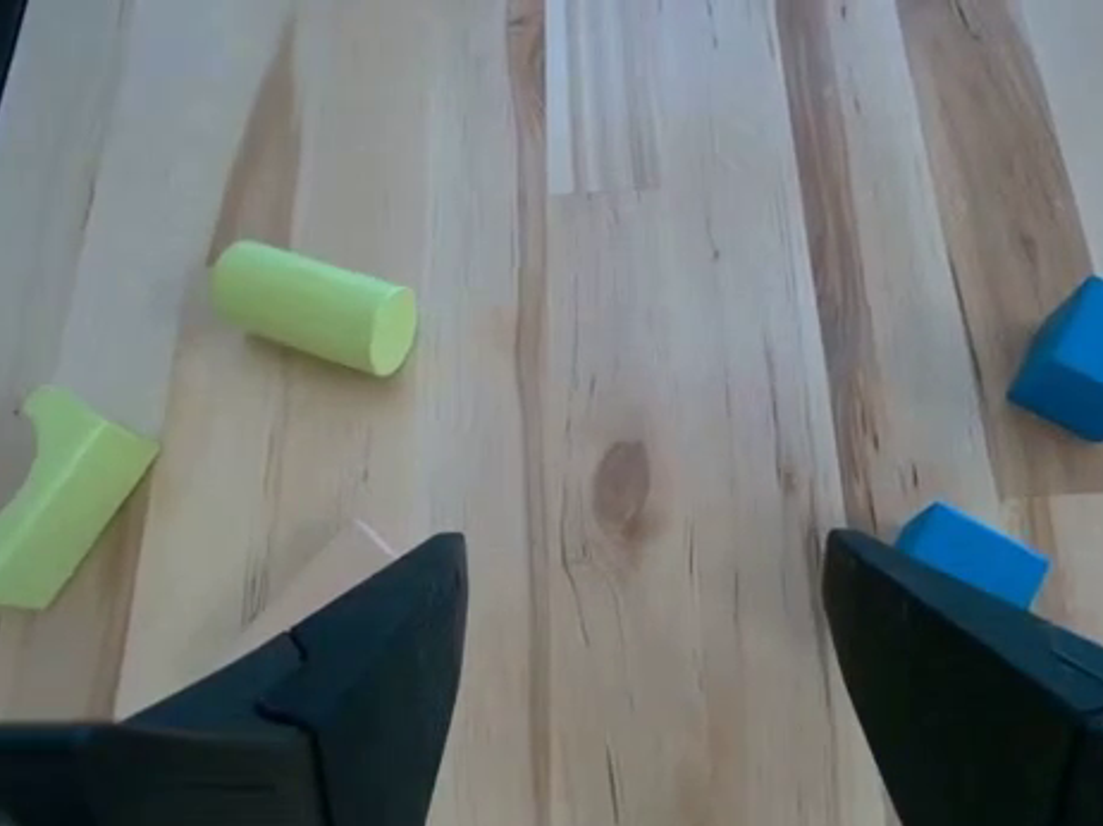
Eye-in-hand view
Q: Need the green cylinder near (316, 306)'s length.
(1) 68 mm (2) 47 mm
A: (1) 68 mm
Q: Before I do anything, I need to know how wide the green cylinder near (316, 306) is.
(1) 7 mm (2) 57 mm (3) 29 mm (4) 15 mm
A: (3) 29 mm
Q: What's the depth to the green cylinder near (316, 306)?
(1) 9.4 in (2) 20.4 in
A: (1) 9.4 in
